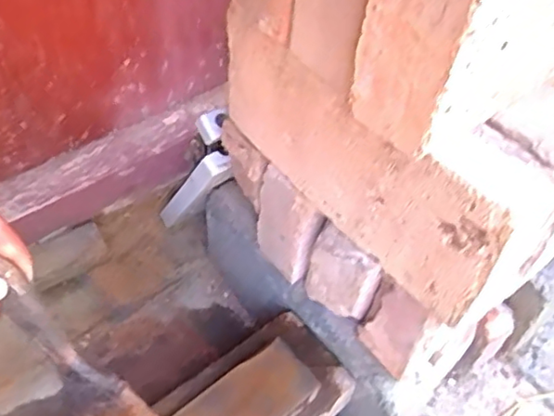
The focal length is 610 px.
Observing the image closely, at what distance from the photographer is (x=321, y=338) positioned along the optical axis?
19.84 inches

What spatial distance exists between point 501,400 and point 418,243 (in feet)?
1.055

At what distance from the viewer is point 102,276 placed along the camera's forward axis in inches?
25.09

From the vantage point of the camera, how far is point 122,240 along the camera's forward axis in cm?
66.3

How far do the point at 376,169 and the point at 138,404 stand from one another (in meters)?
0.209

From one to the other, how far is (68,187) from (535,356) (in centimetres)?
50.5

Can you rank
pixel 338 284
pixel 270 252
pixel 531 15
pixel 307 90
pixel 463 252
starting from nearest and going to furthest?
pixel 531 15, pixel 463 252, pixel 307 90, pixel 338 284, pixel 270 252

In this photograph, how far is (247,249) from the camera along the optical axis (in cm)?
55.7

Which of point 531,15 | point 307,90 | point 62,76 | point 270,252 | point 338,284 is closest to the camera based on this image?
point 531,15

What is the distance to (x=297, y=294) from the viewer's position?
520 mm

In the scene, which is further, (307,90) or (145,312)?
(145,312)

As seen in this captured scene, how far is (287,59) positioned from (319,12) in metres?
0.056

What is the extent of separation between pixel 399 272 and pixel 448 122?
0.402 feet

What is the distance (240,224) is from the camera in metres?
0.558

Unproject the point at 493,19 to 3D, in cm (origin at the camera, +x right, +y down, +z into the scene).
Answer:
(8.9, -7.9, 25.6)

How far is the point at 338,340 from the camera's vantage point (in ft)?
1.633

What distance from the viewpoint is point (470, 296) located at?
346 millimetres

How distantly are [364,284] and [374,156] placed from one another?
11.4 centimetres

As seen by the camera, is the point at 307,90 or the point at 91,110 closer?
the point at 307,90

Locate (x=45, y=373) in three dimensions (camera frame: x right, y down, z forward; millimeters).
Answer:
(-227, 161, 592)

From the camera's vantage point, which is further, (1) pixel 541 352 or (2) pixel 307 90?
(1) pixel 541 352

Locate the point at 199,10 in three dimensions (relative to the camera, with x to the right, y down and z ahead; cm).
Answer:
(-8.9, -22.3, 66.9)

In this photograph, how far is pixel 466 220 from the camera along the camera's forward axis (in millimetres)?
316
